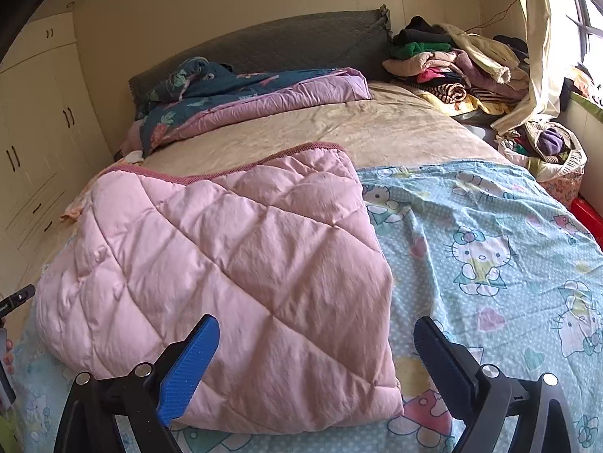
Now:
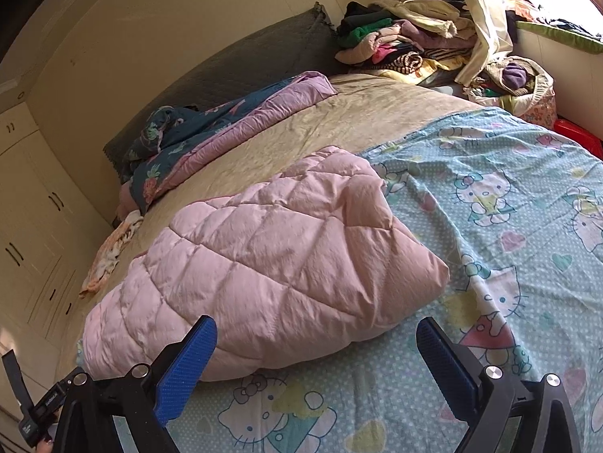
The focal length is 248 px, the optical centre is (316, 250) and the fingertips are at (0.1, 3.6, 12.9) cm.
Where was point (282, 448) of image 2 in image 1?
[194, 446]
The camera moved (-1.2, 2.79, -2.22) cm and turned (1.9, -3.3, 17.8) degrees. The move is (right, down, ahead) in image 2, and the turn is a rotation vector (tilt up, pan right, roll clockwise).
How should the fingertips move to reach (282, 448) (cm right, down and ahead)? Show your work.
In image 1: (194, 446)
Lens distortion: too large to triangulate
Depth ≈ 17.2 cm
Right of the camera ≈ -3.1 cm
Down from the camera ≈ 18.2 cm
Offset = (right, down, depth) - fingertips = (-3.1, 18.2, 17.2) - (0.1, 3.6, 12.9) = (-3.2, 14.6, 4.3) cm
Would closing now pinch that exact spot? no
